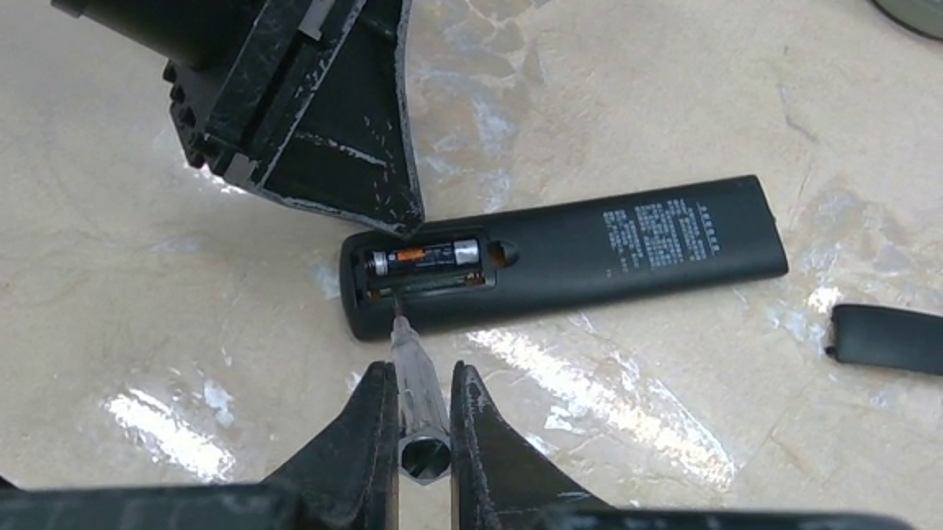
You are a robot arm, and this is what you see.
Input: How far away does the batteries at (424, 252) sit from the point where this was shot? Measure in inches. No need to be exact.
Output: 10 in
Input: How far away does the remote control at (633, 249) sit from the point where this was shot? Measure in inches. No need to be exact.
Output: 10 in
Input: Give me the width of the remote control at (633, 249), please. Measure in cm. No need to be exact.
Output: 4 cm
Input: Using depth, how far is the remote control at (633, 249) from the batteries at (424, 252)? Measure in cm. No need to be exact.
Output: 9 cm
